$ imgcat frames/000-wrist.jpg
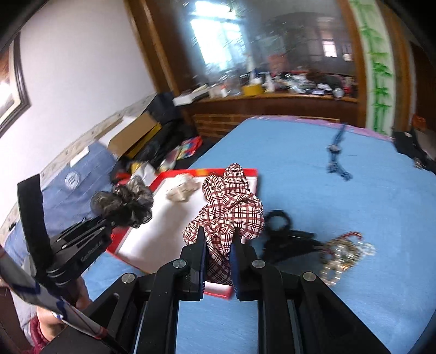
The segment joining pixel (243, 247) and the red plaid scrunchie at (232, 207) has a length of 4 centimetres.
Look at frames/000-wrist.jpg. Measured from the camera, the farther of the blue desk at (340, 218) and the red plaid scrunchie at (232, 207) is the blue desk.
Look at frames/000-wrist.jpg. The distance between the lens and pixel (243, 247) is 9 centimetres.
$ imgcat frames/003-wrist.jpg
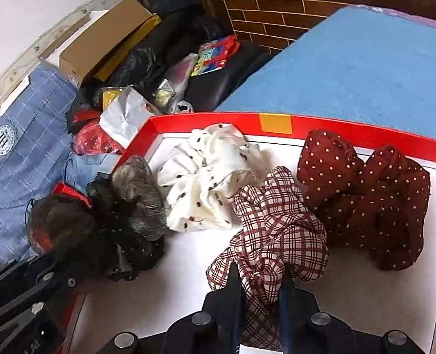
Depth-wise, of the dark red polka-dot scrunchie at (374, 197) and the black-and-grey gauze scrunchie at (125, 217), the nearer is the dark red polka-dot scrunchie.
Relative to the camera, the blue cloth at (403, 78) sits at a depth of 21 centimetres.
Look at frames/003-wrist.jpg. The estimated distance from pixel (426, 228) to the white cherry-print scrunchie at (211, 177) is 14 centimetres.
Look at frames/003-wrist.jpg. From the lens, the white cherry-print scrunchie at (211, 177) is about 14 centimetres away.
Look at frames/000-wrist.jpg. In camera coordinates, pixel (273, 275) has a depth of 7 centimetres.
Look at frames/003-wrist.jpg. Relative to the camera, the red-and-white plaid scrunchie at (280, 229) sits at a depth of 12 centimetres.
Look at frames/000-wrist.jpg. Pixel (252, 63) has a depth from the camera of 78 centimetres.
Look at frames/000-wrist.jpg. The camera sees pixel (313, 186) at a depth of 31 centimetres.
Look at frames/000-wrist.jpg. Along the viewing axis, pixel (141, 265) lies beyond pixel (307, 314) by 23 centimetres.
